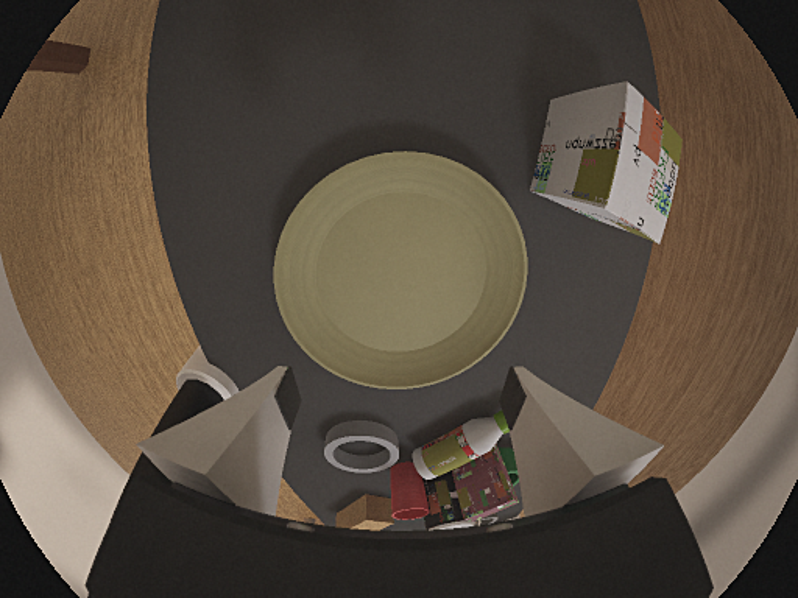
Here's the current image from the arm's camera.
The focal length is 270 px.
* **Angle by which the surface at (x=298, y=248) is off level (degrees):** 39
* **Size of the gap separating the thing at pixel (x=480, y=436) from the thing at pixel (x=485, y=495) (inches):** 1.1
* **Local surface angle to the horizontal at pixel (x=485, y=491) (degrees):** 90
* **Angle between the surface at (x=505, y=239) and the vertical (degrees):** 49
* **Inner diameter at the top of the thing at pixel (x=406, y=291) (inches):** 8.0
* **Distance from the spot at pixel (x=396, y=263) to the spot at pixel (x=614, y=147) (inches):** 7.3
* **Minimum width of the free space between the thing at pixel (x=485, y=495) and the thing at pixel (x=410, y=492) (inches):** 1.8
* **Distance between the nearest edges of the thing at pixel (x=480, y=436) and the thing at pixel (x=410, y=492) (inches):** 1.1
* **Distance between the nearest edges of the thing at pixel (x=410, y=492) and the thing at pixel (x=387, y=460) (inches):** 1.3
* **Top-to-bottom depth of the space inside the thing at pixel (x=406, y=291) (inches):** 0.9
